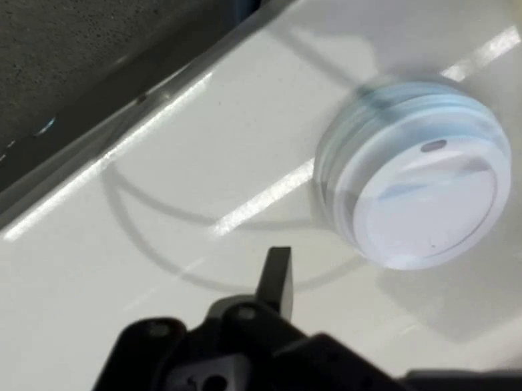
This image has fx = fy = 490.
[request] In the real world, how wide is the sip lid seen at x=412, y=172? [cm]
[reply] Roughly 9.1 cm.
